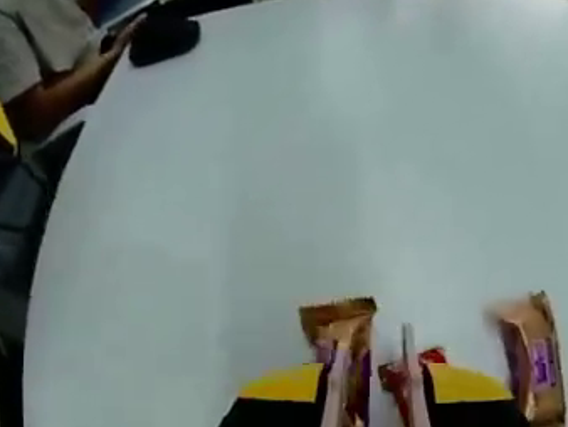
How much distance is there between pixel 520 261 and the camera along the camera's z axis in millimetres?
181

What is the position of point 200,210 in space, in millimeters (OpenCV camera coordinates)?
(-60, -1, 253)

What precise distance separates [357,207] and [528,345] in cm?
13.5

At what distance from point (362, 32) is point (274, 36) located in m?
0.096

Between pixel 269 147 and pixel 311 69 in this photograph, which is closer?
pixel 269 147

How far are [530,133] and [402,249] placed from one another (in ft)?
0.495

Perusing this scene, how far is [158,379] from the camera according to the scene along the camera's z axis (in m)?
0.196

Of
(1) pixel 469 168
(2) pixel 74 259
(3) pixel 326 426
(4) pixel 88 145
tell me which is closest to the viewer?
(3) pixel 326 426

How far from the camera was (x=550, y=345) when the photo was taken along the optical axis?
0.451 feet

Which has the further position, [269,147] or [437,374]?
[269,147]

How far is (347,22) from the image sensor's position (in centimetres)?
35.3

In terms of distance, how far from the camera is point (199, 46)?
383mm

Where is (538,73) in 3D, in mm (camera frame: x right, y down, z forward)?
(241, -140, 262)

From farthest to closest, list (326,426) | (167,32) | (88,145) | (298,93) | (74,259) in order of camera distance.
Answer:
(167,32) > (88,145) > (298,93) > (74,259) > (326,426)

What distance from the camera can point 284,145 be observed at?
0.879ft

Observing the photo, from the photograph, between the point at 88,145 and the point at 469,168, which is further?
the point at 88,145

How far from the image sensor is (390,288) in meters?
0.195

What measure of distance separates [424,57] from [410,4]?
0.413ft

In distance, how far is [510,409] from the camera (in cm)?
6.5

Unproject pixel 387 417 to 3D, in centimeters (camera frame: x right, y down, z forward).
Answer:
(4.7, 10.8, 15.8)

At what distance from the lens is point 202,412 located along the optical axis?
18.0cm

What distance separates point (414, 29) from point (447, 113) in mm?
139

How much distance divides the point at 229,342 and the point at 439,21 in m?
0.379
